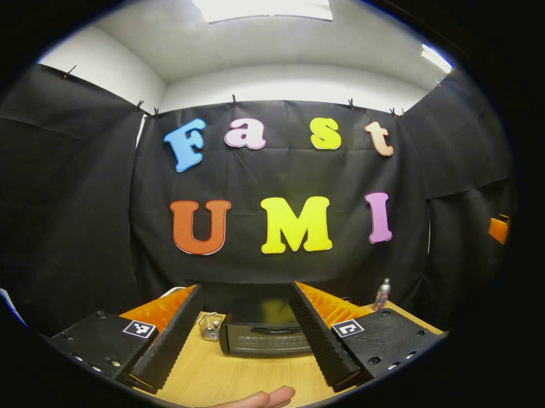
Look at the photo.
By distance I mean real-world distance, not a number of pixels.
the point at column 336, row 169 to the point at column 254, row 102 straight line:
62 cm.
the point at column 367, row 96 distance from the point at column 280, row 80:
85 cm.
distance to the point at column 280, row 80 minus distance to the point at column 367, row 96:
26 cm.
